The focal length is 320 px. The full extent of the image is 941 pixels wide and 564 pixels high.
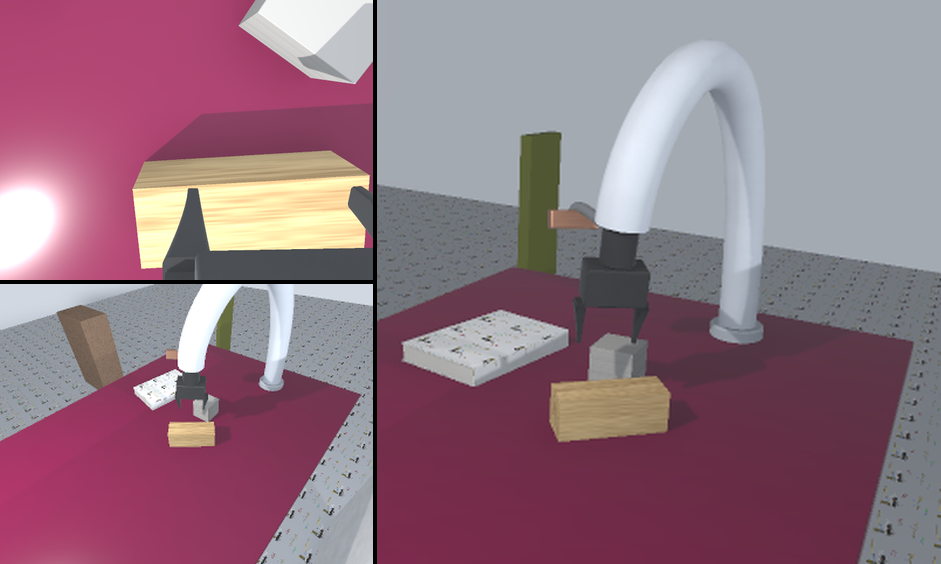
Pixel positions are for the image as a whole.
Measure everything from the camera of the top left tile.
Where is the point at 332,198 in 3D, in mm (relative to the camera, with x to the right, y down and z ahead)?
(85, 34, 187)

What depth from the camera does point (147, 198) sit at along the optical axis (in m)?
0.188

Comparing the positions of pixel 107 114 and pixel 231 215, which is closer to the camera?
pixel 231 215

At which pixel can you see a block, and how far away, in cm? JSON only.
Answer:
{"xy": [251, 202], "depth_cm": 18.8}

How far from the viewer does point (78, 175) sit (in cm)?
24.0

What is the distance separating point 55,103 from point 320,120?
188mm

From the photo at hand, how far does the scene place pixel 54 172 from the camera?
0.785ft

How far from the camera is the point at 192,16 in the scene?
213mm

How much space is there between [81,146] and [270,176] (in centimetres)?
13.5

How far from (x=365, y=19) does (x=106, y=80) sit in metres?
0.158

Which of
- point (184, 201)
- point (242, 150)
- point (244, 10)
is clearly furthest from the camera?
point (242, 150)

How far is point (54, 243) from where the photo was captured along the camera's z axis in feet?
0.831

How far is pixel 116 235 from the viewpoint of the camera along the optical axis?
0.252 metres

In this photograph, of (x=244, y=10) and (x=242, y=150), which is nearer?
(x=244, y=10)

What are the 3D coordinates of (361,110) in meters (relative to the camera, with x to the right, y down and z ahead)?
(0.124, -0.020, 0.228)

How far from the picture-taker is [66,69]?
221 millimetres

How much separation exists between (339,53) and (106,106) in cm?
15.0

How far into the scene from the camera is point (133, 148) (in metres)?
0.235
